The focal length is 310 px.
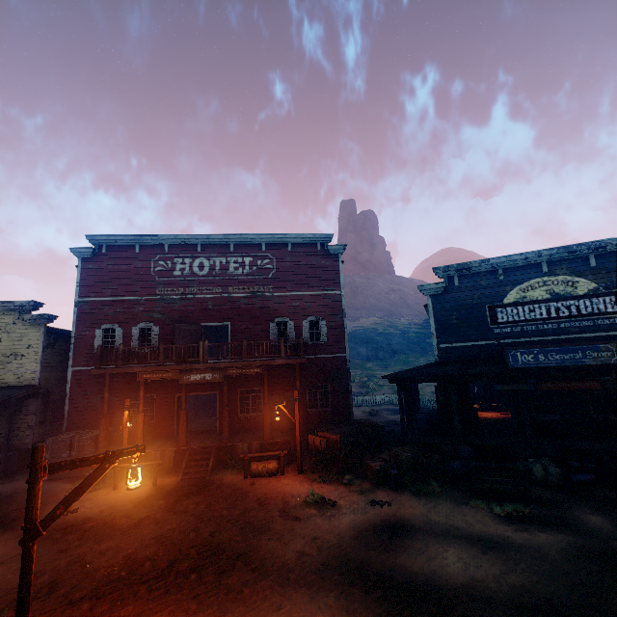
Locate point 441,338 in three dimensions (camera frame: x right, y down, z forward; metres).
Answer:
(6.53, 1.50, 15.20)

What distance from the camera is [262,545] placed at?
786 centimetres

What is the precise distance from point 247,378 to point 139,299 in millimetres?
8029

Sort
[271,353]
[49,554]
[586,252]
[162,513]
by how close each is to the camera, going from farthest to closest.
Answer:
[271,353] > [586,252] > [162,513] > [49,554]

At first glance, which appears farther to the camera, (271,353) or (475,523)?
(271,353)

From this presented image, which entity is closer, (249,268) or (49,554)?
(49,554)

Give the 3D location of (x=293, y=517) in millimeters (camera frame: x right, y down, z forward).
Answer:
(-448, 6253, 9242)

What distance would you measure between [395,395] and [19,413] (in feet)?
98.2

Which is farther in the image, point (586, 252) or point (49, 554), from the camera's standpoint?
point (586, 252)

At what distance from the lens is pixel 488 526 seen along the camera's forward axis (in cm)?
812

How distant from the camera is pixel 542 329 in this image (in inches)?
535

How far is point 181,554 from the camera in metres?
7.63

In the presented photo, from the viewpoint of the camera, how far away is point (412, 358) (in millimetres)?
50969

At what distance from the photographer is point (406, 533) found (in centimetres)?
802

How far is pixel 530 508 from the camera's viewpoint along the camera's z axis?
8953 millimetres

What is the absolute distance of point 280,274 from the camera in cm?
1969

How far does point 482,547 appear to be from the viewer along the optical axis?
286 inches

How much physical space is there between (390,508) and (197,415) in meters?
19.4

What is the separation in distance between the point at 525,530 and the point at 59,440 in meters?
18.3

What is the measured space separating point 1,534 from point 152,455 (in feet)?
18.1

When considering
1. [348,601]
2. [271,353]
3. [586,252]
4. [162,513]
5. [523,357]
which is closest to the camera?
[348,601]

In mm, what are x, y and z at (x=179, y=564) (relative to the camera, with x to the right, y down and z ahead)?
(-3025, 6015, 7250)

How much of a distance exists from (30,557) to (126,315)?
15.5 meters
